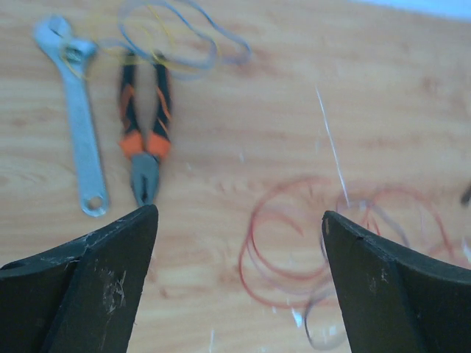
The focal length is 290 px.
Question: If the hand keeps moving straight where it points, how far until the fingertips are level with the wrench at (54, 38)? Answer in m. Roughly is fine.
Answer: About 0.25 metres.

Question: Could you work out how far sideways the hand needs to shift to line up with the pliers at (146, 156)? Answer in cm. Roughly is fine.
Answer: Left: 10 centimetres.

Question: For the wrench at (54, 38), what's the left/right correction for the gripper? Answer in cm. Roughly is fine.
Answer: Left: 22 centimetres.

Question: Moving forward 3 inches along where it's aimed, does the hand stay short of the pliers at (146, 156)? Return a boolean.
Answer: True

